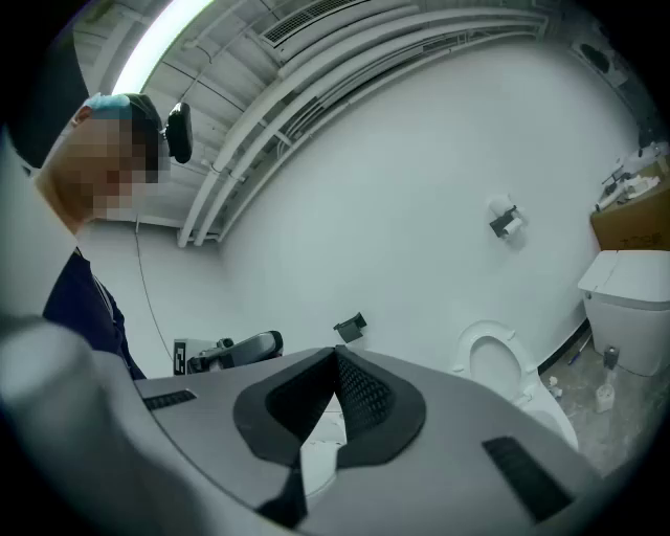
How far away from the viewer does the spot at pixel (x=230, y=361) sit? About 15 centimetres.
Estimate how far from the lens the spot at pixel (x=431, y=319) is. About 80 centimetres.
Going by depth from the camera, is the spot at pixel (x=360, y=128) the nearer one relative to the spot at pixel (x=217, y=357)? (yes/no) No.
